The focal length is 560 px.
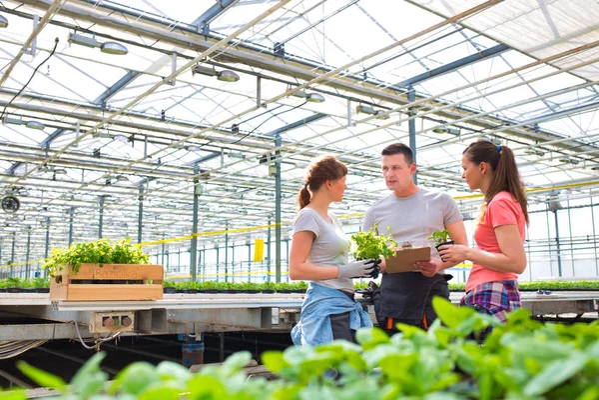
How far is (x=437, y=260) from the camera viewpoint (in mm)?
2303

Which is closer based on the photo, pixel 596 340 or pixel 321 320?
pixel 596 340

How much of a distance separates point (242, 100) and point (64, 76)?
9.99 ft

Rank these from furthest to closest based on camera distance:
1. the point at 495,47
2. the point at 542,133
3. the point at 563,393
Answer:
the point at 542,133, the point at 495,47, the point at 563,393

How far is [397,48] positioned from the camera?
869 cm

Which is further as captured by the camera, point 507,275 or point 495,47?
point 495,47

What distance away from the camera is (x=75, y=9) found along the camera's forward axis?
6.48 meters

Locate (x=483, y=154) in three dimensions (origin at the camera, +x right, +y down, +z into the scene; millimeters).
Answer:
(734, -181, 2236)

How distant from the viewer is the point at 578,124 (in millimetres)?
12320

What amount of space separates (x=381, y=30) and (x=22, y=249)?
121ft

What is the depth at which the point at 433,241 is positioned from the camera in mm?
2418

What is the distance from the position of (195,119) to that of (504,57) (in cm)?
585

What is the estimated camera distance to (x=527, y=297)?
4.55m

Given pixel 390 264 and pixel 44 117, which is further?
pixel 44 117

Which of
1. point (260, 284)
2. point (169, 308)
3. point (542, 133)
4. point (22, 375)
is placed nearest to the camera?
point (169, 308)

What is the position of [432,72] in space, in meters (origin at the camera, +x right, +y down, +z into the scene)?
(2.24, -2.14, 9.42)

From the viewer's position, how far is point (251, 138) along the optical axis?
41.2 ft

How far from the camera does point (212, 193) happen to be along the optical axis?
19.7m

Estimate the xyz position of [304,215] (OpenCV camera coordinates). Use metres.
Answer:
(0.02, 0.06, 2.23)

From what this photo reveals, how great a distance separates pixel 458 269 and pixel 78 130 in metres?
14.0

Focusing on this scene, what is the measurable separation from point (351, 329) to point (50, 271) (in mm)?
2359

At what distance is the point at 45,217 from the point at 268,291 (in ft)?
61.2

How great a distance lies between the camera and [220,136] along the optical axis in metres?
12.2
